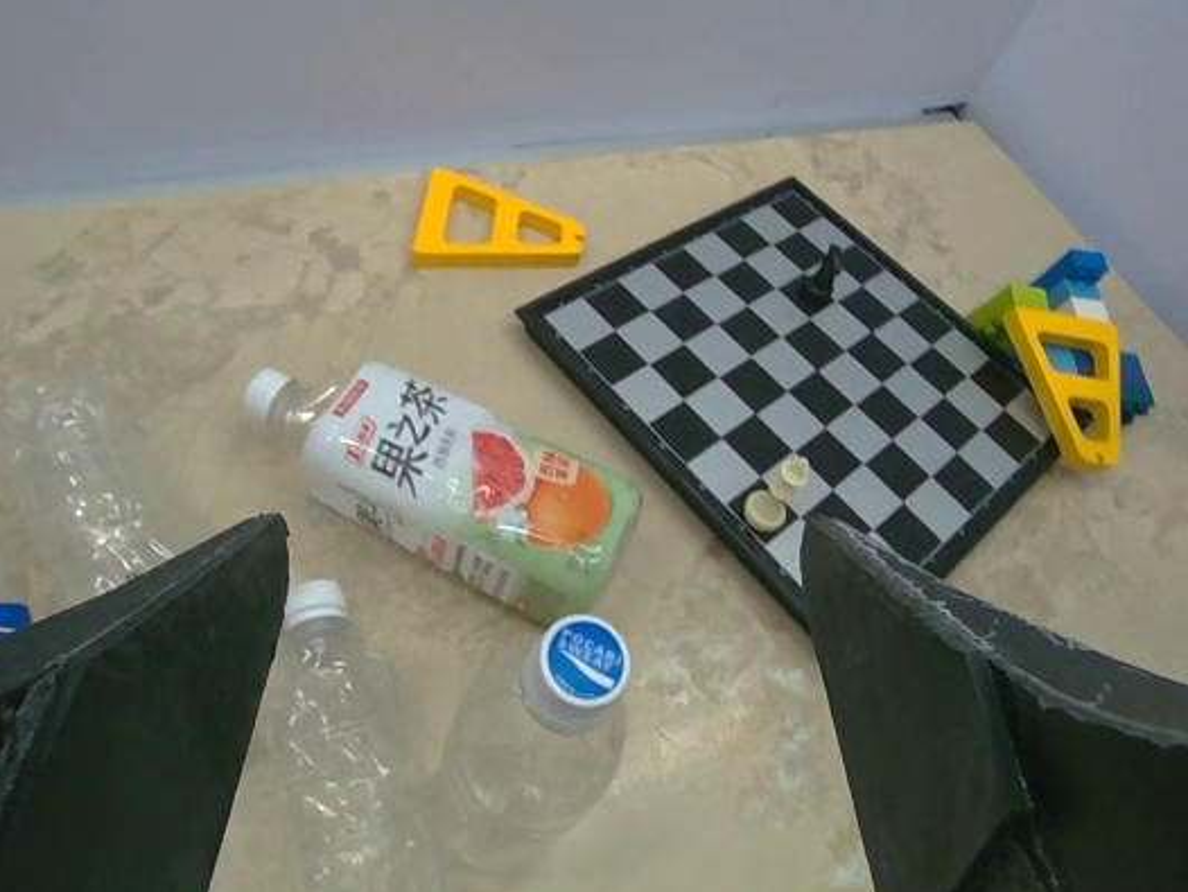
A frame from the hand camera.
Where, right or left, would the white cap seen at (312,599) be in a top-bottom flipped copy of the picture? Left
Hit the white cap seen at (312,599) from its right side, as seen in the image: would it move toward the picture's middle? No
